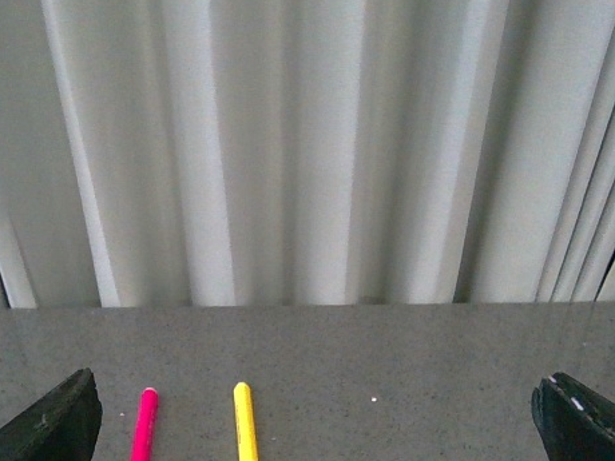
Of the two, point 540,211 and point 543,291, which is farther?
point 543,291

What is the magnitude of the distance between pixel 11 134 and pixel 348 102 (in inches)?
14.37

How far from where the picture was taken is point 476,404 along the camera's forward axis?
20.19 inches

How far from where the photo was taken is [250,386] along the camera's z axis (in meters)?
0.53

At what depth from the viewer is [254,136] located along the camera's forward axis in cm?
60.5

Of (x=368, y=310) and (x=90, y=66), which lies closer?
(x=90, y=66)

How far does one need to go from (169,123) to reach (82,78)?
4.49 inches

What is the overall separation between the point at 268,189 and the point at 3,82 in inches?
12.17

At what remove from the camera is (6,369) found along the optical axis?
0.54m

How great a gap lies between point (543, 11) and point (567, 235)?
0.25 m

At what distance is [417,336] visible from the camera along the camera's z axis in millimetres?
617

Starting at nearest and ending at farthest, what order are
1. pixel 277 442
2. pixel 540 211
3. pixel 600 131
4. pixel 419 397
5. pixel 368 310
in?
1. pixel 277 442
2. pixel 419 397
3. pixel 600 131
4. pixel 540 211
5. pixel 368 310

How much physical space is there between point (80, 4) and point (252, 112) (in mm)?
197

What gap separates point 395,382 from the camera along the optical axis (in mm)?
537

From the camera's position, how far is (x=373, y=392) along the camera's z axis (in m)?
0.52

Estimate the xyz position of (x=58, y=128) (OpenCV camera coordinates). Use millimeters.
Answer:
(-282, -115, 588)

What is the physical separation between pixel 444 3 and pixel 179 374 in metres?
0.46

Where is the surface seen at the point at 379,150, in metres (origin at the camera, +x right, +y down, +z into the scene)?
(0.082, -0.092, 0.634)

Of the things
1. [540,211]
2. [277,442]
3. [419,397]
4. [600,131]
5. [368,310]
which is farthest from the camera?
[368,310]

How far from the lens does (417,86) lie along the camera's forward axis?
0.60 metres

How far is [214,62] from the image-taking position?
522 mm

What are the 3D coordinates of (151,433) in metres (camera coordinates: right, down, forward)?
(-0.139, 0.181, 0.453)
